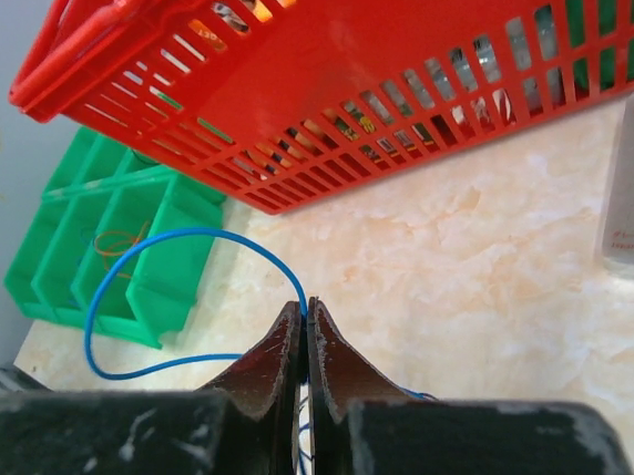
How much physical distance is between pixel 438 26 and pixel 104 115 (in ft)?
0.743

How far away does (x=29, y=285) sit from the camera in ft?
2.126

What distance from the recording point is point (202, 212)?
0.482 meters

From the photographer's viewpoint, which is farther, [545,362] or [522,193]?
[522,193]

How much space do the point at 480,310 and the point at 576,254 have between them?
0.226ft

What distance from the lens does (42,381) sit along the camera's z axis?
0.597 m

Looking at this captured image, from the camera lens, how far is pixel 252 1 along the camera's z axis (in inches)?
9.36

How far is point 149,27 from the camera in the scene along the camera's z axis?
22.7 centimetres

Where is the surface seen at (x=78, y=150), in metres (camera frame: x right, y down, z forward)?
(-0.393, -0.144, 0.712)

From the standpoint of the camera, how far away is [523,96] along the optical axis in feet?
0.948

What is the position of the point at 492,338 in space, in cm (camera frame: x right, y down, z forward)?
(11.4, 6.5, 27.8)

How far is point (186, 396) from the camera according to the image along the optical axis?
3.4cm

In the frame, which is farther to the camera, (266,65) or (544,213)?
(544,213)

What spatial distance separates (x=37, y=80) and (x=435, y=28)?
9.21 inches

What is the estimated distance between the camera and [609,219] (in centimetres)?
24.3

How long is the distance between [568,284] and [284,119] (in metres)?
0.215

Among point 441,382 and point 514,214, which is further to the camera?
point 514,214
